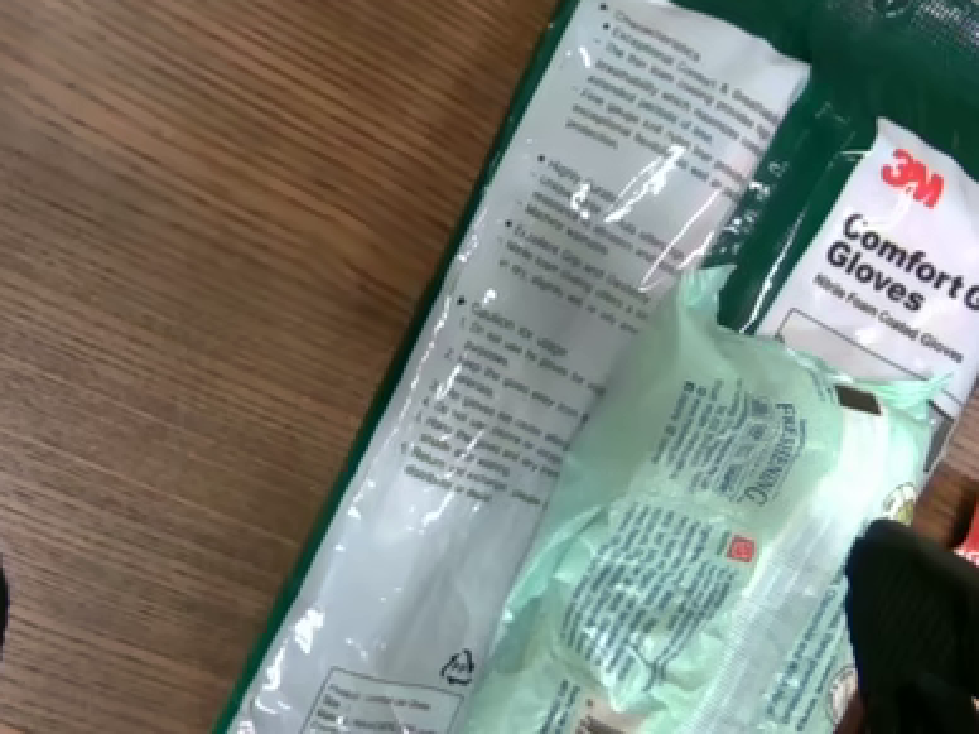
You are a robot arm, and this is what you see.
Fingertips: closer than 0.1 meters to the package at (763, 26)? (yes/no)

no

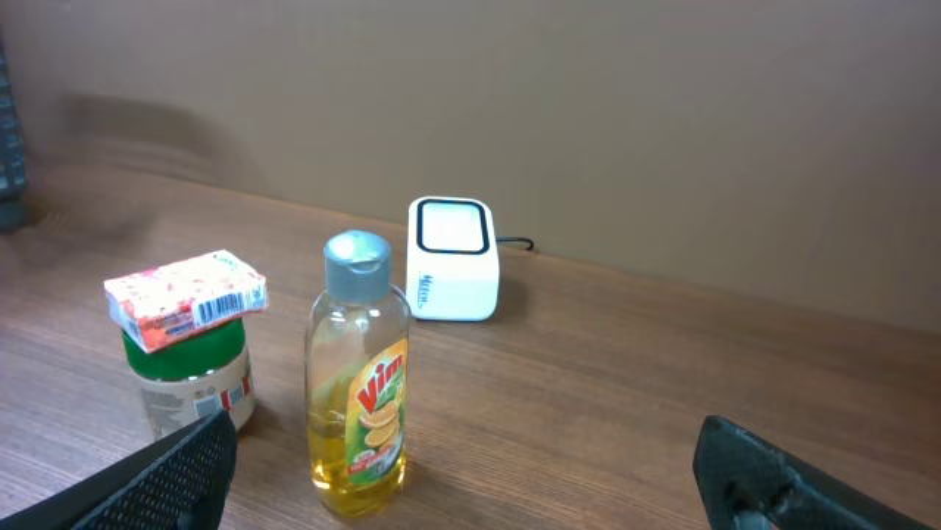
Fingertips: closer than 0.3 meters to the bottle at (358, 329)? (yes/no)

yes

